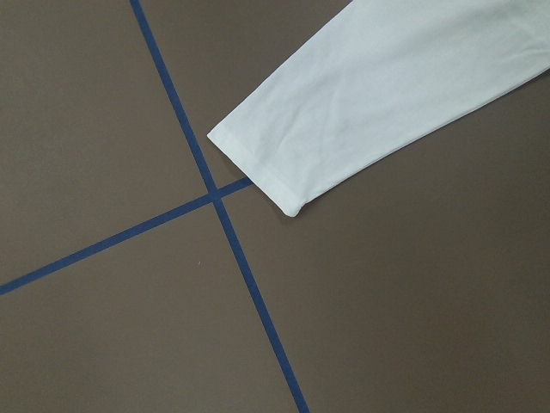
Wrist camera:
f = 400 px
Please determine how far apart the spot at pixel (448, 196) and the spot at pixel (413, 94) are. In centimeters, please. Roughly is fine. 11 cm
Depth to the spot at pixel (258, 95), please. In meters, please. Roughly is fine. 0.43 m
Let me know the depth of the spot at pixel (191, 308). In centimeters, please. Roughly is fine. 42 cm
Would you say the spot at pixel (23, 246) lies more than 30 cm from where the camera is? Yes
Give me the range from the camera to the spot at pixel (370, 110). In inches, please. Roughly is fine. 16 in
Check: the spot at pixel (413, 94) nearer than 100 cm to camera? Yes
